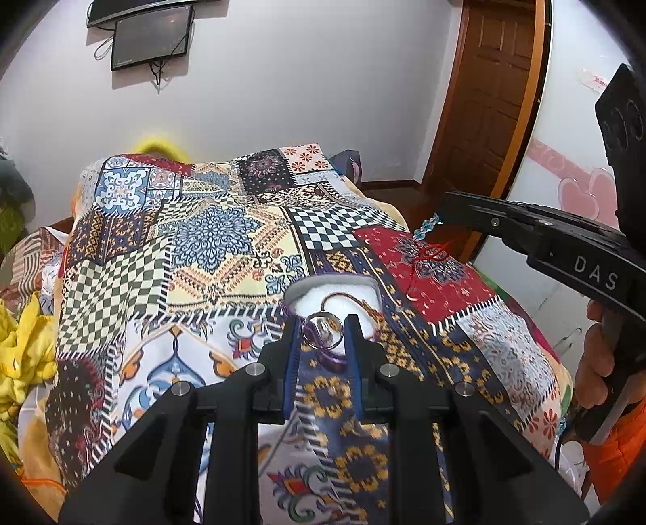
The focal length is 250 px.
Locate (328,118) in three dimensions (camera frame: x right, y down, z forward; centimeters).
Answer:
(2.8, -89.7, 138.4)

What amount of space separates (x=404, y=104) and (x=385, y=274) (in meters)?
1.809

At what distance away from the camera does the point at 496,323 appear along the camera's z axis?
24.8 cm

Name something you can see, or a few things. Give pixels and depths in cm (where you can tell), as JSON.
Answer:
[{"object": "wooden door", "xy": [484, 101], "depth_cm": 126.8}, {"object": "patchwork cover", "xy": [210, 242], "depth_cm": 29.3}, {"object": "silver ring", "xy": [321, 331]}, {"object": "gold bracelet", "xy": [363, 304]}, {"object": "purple heart-shaped box", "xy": [335, 292], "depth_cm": 25.4}]

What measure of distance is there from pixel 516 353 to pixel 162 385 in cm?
35.9

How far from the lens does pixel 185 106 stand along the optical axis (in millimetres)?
939

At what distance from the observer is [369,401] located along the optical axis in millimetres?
68

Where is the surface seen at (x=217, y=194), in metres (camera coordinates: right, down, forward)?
(-0.235, -0.147, 0.499)

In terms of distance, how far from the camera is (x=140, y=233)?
1.161 ft

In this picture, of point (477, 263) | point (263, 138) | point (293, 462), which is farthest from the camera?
point (263, 138)

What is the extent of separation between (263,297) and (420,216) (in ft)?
5.889

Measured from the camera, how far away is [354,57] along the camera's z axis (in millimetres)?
1150

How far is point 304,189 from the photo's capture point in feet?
2.104

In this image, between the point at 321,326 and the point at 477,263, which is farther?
the point at 477,263

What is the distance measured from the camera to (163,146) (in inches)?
39.41

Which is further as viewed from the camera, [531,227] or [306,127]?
[306,127]

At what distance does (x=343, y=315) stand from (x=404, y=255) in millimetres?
151

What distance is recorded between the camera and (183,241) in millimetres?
285
